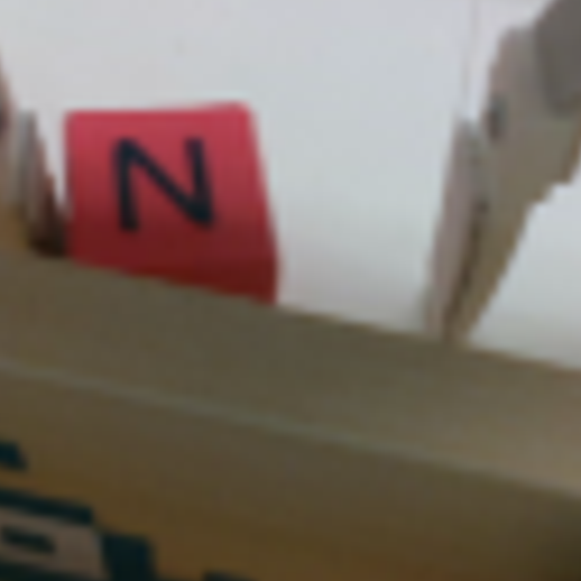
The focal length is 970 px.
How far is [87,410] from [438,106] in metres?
0.140

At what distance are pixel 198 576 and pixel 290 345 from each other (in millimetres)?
56

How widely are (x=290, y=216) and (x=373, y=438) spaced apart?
0.347 ft

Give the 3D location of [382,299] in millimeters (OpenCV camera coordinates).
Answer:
(19, 2, 195)

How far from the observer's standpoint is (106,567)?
15.4 centimetres

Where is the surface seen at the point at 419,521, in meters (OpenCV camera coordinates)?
(0.016, 0.028, 0.117)

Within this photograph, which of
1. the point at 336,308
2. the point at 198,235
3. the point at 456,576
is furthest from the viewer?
the point at 336,308

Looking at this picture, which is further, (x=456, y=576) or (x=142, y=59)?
(x=142, y=59)

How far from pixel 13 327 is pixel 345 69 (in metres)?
0.141

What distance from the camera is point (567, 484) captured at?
0.104 metres

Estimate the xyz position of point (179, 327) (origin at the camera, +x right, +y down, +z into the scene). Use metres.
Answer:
(-0.013, 0.004, 0.111)

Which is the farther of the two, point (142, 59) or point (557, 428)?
point (142, 59)

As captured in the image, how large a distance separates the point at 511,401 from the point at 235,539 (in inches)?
1.84

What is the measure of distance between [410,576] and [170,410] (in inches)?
1.84

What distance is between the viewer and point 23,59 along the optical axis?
0.735 feet

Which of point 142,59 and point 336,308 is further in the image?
point 142,59

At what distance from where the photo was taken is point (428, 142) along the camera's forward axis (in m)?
0.219

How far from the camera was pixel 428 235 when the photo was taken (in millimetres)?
205

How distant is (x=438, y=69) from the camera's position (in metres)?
0.232

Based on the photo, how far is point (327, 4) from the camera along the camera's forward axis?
242mm

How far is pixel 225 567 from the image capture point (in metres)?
0.144

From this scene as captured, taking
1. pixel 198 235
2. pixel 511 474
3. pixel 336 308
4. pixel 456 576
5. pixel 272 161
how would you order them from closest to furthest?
pixel 511 474 → pixel 456 576 → pixel 198 235 → pixel 336 308 → pixel 272 161

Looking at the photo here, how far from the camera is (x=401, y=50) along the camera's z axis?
9.25 inches
